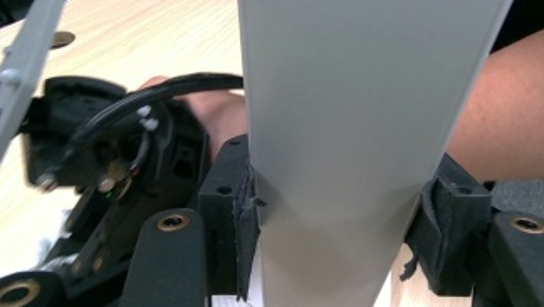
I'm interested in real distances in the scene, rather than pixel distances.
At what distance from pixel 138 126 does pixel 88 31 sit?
0.410 meters

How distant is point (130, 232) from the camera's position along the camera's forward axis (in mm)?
174

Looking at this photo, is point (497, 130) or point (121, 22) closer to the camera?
point (497, 130)

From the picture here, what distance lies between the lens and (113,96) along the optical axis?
0.509ft

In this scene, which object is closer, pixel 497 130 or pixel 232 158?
pixel 232 158

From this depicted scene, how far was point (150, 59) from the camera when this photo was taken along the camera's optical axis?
443mm

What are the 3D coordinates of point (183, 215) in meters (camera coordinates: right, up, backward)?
(-0.017, -0.012, -0.074)

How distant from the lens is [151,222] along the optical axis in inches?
2.86

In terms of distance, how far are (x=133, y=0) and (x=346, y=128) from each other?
0.583 metres

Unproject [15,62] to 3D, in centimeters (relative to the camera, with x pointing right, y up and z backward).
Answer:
(-9.2, 3.3, -13.7)

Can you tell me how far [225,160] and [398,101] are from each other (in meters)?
0.045

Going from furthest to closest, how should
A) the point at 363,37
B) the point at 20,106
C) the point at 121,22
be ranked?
the point at 121,22 > the point at 20,106 > the point at 363,37

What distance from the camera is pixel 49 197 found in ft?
0.974

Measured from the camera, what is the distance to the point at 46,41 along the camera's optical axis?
132mm

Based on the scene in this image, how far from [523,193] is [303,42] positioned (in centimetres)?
130.5

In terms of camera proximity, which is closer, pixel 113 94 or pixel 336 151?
pixel 336 151

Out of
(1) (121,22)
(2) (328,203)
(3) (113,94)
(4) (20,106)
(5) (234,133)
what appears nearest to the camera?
(2) (328,203)

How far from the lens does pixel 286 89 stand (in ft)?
0.232

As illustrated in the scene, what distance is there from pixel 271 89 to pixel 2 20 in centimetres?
207.6

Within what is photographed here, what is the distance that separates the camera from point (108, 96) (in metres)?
0.155

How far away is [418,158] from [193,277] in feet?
0.166

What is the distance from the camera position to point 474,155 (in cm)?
19.4

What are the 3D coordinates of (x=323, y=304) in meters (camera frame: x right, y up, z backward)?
(0.018, -0.053, -0.128)
